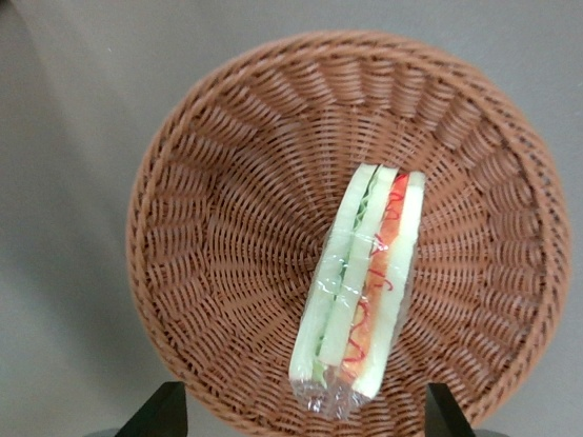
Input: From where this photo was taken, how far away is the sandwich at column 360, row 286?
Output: 22.8 cm.
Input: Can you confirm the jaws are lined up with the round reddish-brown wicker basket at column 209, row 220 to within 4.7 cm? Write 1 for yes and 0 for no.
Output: 0
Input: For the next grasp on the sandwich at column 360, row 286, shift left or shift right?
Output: Right.
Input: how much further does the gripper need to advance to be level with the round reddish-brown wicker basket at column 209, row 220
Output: 16.4 cm.
